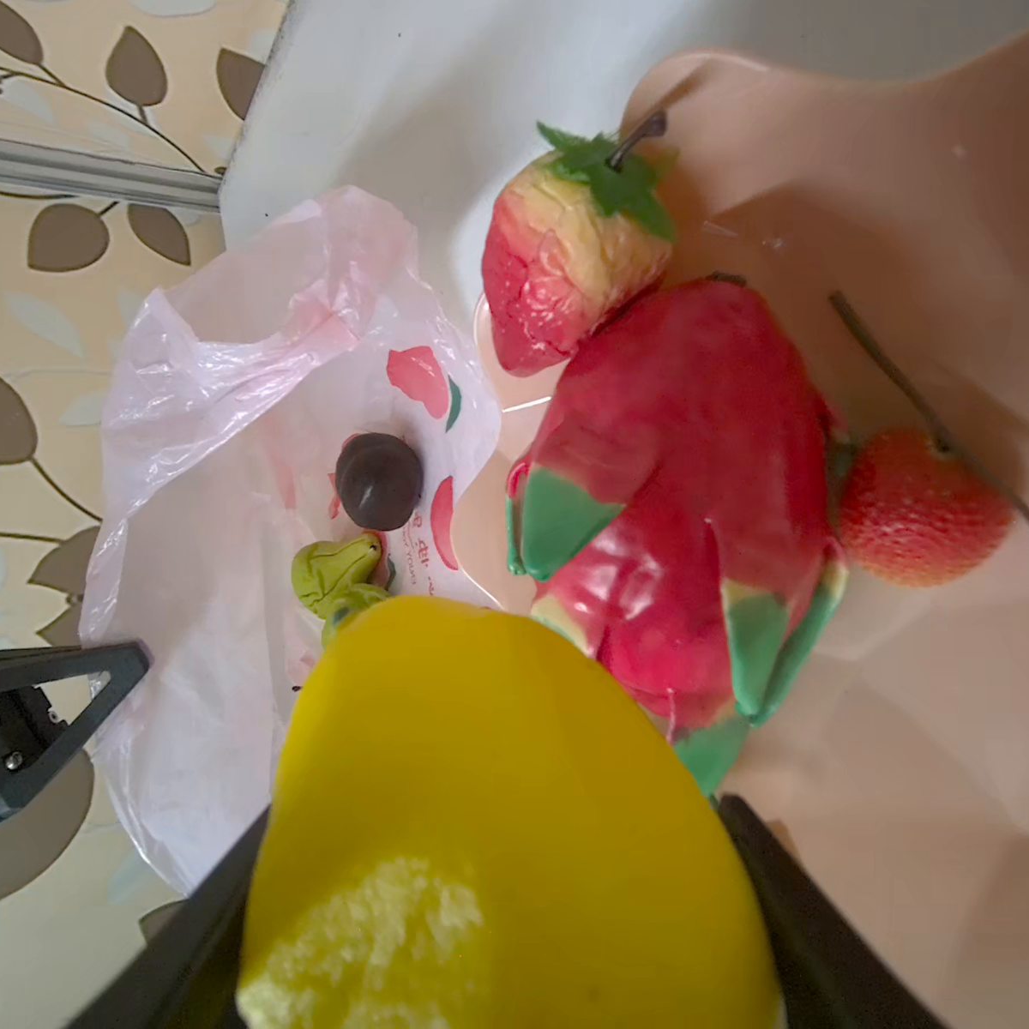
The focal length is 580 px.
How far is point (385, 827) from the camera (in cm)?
6.7
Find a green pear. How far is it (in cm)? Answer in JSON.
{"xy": [337, 570], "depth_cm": 44.6}
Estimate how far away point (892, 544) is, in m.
0.148
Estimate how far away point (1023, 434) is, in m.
0.141
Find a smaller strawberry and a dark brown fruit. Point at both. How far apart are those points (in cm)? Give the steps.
Smaller strawberry: at (921, 507), depth ≈ 14.2 cm
Dark brown fruit: at (379, 479), depth ≈ 38.3 cm
Difference in the image plane ≈ 18.4 cm
Depth difference = 38.3 - 14.2 = 24.1 cm
Straight-line distance = √(difference in the image plane² + depth difference²) = √(18.4² + 24.1²) = 30.3 cm
